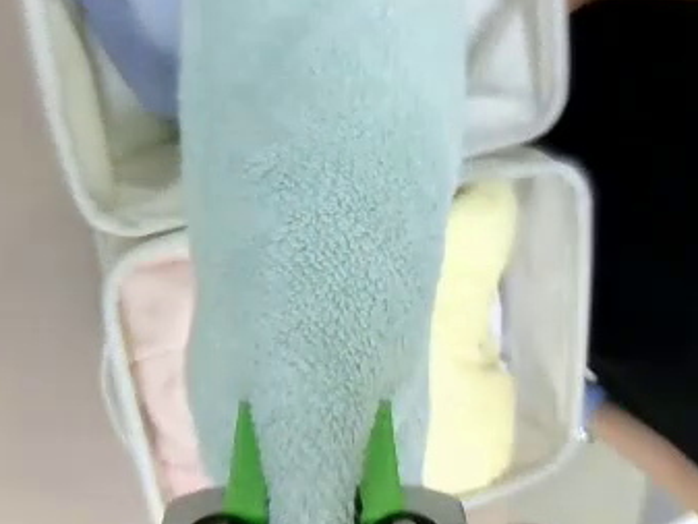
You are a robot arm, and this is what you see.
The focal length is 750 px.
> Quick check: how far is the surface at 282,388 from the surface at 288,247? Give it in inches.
around 1.1 inches
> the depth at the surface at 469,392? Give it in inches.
around 17.5 inches
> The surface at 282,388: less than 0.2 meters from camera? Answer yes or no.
yes
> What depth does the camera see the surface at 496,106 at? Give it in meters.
around 0.432 meters
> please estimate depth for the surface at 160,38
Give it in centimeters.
around 36.9 centimeters
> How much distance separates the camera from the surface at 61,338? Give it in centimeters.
around 49.0 centimeters
